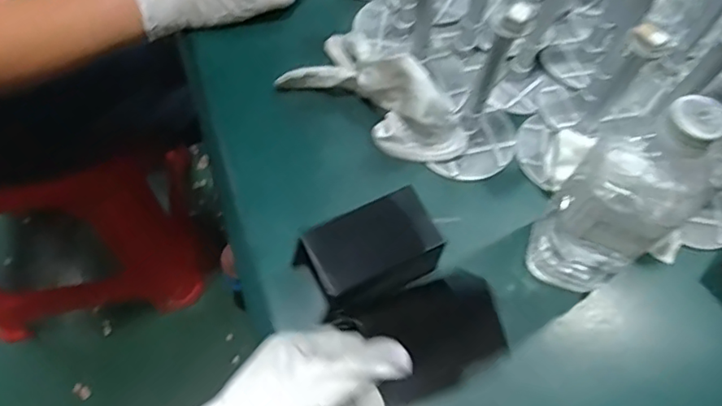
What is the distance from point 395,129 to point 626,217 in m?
0.22

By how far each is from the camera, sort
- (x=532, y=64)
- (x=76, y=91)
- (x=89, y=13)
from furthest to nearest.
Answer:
(x=76, y=91) > (x=532, y=64) > (x=89, y=13)

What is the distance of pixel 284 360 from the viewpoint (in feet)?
1.16

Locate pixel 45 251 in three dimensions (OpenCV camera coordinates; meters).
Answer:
(-0.660, 0.101, 1.219)

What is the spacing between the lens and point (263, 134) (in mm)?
521

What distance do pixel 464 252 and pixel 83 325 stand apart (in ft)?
3.06

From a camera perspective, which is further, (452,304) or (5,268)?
(5,268)

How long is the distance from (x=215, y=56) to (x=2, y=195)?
370mm

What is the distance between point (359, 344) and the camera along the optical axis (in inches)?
14.70

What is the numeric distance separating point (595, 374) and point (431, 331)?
14.7 cm

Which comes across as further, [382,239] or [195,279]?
[195,279]

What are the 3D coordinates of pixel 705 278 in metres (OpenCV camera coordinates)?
(0.291, 0.064, 0.492)

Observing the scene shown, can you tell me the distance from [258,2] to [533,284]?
0.37 metres

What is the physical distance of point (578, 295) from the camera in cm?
47.1

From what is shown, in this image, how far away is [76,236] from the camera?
120.3 centimetres

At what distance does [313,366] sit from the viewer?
0.35m

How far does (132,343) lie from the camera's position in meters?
1.18

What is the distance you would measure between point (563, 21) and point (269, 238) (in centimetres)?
38.6

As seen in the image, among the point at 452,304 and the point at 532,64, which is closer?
the point at 452,304

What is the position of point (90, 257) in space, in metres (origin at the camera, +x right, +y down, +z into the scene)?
(-0.562, 0.114, 1.210)

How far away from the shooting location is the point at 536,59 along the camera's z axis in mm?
574

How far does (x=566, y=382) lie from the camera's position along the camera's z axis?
1.465ft

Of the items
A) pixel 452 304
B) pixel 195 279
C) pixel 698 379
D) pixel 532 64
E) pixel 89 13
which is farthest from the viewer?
pixel 195 279
